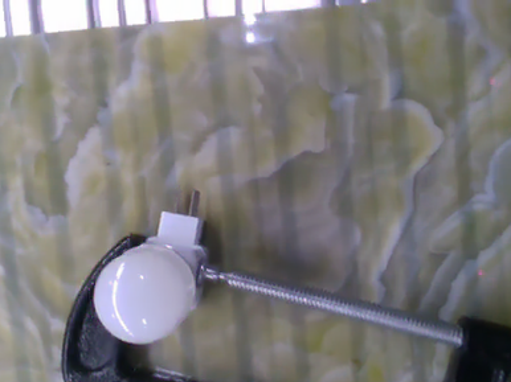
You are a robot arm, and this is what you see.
width of the small white rounded light bulb at column 146, row 286 in scene: 5.5cm
